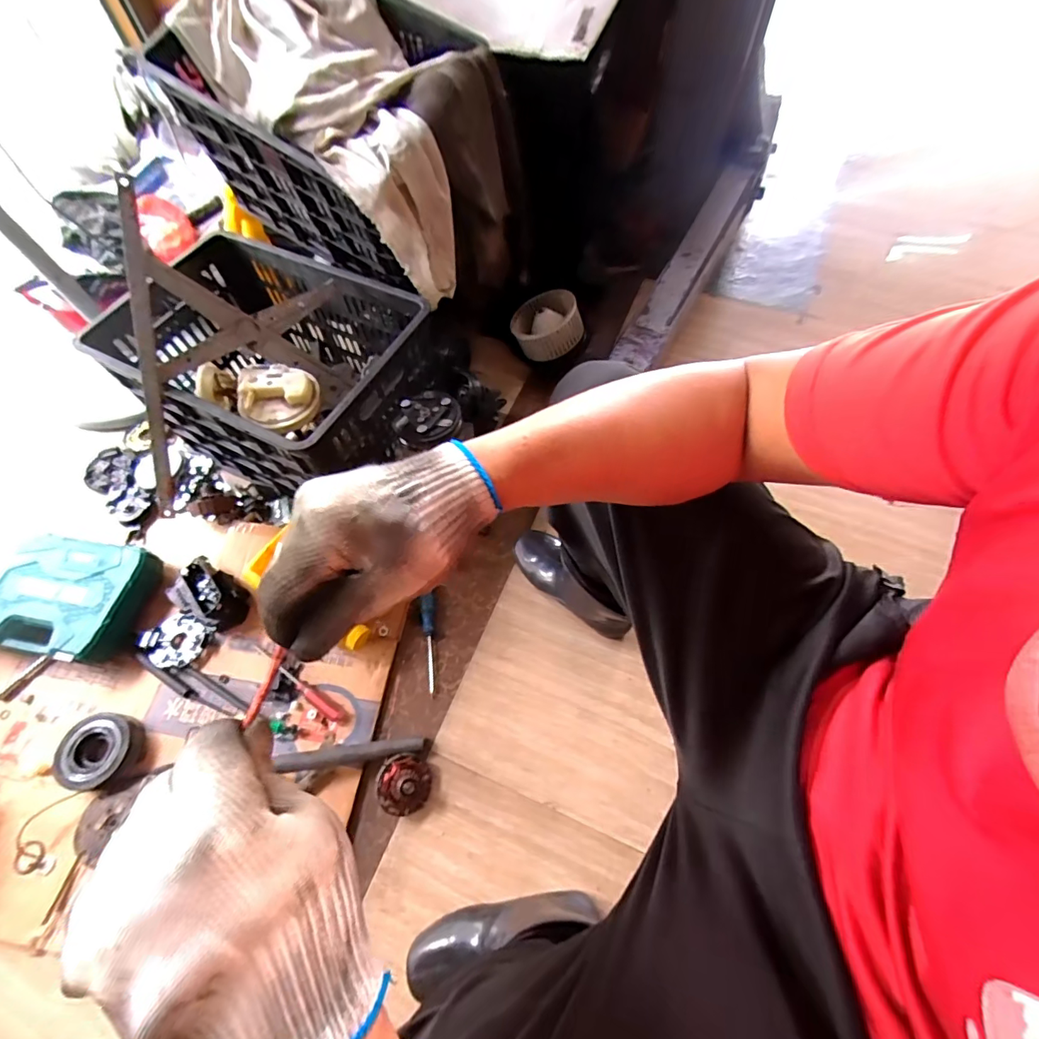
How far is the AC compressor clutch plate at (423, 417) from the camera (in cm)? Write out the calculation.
Endpoints: (393, 433), (460, 407)
Physical span ≈ 12.1 cm
Span in the image = sqrt((460 - 393)^2 + (433 - 407)^2) = 72 px
Focal length ≈ 480 px
Distance from the camera = focal length * physical span / span in the image = 480 * 12.1 / 72 = 80.7 cm
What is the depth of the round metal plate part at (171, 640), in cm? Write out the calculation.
Endpoints: (153, 665), (212, 627)
Physical span ≈ 11.7 cm
Span in the image = sqrt((212 - 153)^2 + (665 - 627)^2) = 70 px
Distance from the camera = focal length * physical span / span in the image = 480 * 11.7 / 70 = 80.2 cm
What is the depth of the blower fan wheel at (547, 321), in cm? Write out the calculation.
Endpoints: (511, 334), (576, 302)
Physical span ≈ 15.4 cm
Span in the image = sqrt((576 - 511)^2 + (334 - 302)^2) = 72 px
Distance from the camera = focal length * physical span / span in the image = 480 * 15.4 / 72 = 102.7 cm
